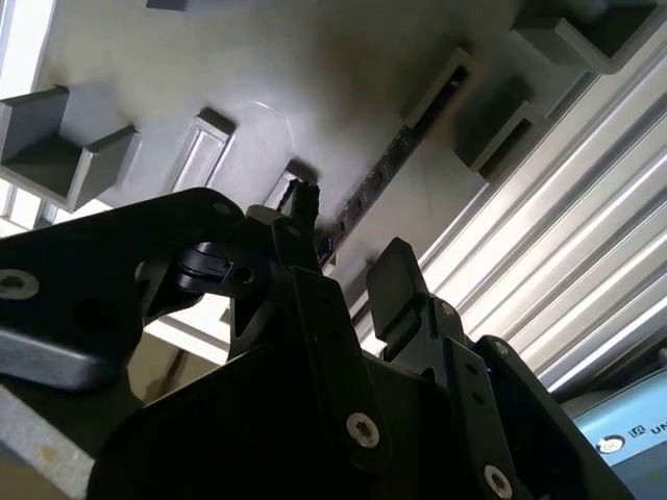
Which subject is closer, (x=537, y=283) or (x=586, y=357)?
(x=537, y=283)

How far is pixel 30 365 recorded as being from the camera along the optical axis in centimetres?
5.8

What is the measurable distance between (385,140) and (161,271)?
13.9cm

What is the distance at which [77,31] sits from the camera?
0.585 feet

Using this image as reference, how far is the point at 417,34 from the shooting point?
176mm

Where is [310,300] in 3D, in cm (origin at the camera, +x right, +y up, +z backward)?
(-0.5, -1.1, -8.6)

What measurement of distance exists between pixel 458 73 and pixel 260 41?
0.09 metres

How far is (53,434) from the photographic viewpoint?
55 mm

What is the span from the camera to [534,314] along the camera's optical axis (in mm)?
259

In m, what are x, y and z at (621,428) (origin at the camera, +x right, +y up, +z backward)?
(0.179, -0.111, -0.253)

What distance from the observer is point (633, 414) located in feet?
0.81

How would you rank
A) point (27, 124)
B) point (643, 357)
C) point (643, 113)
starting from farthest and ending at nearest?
point (643, 357) → point (643, 113) → point (27, 124)

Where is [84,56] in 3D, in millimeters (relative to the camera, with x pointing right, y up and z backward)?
(-111, 86, -183)

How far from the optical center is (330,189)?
21.1 cm

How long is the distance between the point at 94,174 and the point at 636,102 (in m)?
0.25

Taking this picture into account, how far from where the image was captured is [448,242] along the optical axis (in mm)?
234

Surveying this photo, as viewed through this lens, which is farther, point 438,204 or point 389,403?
point 438,204

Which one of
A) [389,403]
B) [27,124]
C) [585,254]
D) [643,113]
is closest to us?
[389,403]

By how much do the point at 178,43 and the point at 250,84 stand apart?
35 millimetres

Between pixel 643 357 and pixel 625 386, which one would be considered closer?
pixel 625 386

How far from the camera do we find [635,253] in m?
0.24

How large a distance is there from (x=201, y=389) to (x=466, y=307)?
0.22 m

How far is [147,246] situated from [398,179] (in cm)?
14.8
